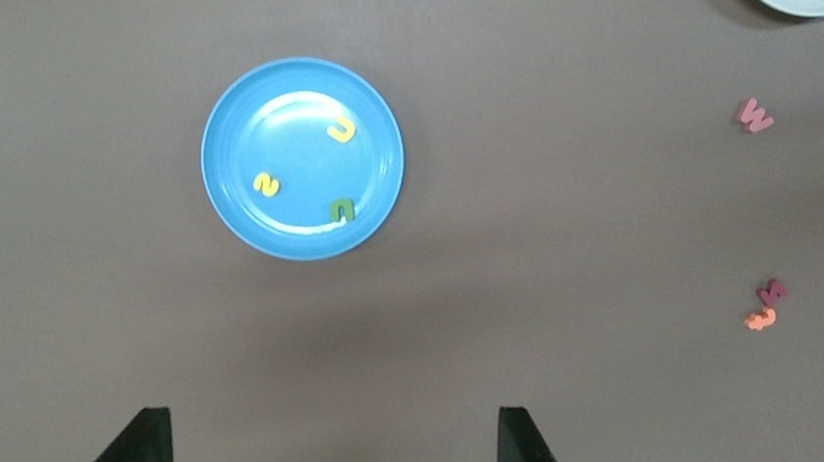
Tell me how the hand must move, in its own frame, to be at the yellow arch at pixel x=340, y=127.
Go 2.1 cm to the left, 11.0 cm up and 39.9 cm forward.
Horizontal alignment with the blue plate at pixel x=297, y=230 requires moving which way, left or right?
Hmm, left.
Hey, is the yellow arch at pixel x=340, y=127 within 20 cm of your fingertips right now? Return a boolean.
False
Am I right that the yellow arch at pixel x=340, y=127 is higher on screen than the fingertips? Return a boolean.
True.
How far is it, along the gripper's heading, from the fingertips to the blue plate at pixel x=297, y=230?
Approximately 40.2 cm.
